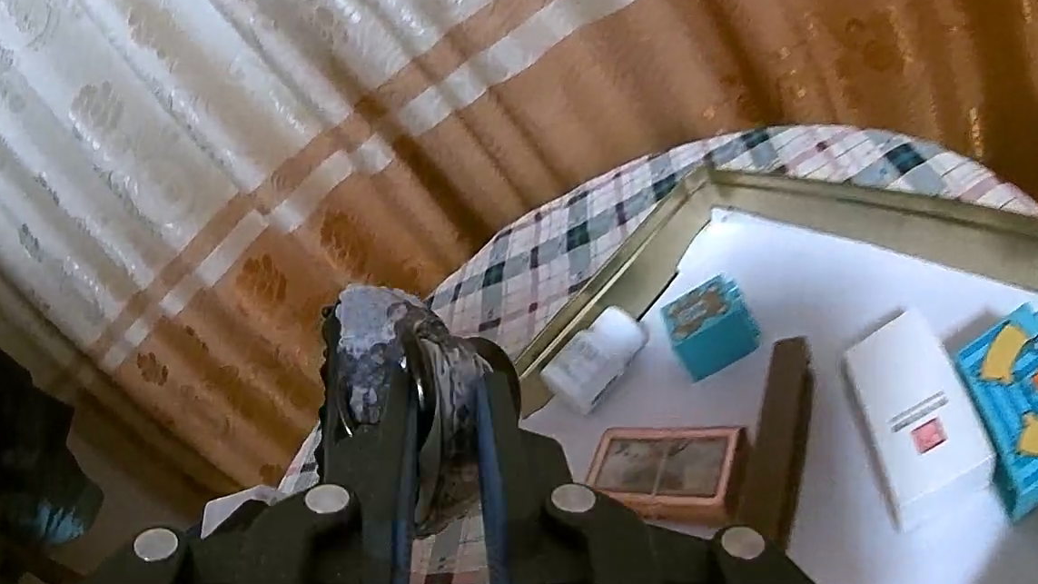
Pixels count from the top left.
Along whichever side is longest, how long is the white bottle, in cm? Probably 6.0 cm.
